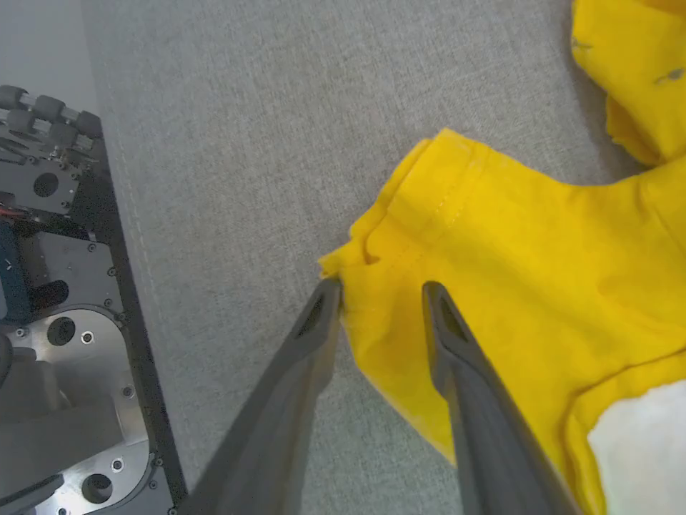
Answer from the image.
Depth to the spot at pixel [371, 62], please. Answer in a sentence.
The spot at pixel [371, 62] sits about 4.9 in away.
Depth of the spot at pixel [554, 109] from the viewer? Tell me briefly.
Roughly 4.7 in.
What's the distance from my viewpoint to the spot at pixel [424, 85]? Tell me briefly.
4.8 in.
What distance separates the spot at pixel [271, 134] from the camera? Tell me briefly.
Around 5.2 in.
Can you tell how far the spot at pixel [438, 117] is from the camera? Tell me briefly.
Roughly 4.8 in from the viewpoint.
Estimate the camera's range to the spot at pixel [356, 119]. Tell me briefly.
Approximately 4.9 in.
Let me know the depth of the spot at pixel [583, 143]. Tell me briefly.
Close to 4.6 in.
